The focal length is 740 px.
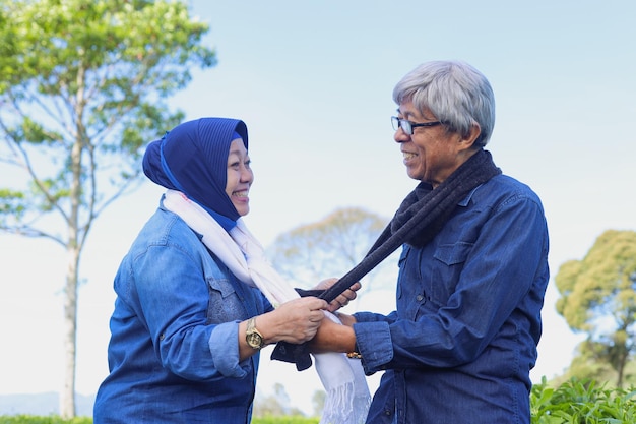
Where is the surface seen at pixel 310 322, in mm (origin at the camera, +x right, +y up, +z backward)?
(-27, -393, -2635)

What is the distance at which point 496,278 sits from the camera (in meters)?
2.53

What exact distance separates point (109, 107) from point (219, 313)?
14.7m

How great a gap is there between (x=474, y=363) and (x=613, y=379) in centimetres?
2105

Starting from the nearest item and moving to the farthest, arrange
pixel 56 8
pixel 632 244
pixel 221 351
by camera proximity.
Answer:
1. pixel 221 351
2. pixel 56 8
3. pixel 632 244

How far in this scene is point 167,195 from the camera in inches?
119

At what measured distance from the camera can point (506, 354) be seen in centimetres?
261

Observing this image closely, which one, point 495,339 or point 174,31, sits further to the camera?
point 174,31

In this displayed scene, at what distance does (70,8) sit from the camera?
15.0 meters

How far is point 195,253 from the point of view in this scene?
2.79m

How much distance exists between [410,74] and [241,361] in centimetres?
126

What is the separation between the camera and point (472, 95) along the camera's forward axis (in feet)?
9.19

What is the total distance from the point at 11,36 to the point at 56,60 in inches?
38.3

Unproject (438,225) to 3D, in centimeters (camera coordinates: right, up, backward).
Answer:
(46, -5, -286)

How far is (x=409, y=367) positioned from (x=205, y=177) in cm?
109

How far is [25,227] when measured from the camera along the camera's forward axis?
16.1 meters

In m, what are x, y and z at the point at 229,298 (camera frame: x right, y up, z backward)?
(-0.34, -0.33, -2.85)

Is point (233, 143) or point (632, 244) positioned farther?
point (632, 244)

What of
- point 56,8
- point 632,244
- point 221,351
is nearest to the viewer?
point 221,351

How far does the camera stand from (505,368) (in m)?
2.60

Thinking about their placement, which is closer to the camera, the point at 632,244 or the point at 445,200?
the point at 445,200

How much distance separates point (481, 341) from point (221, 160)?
4.03 ft

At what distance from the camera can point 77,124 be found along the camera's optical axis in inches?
642
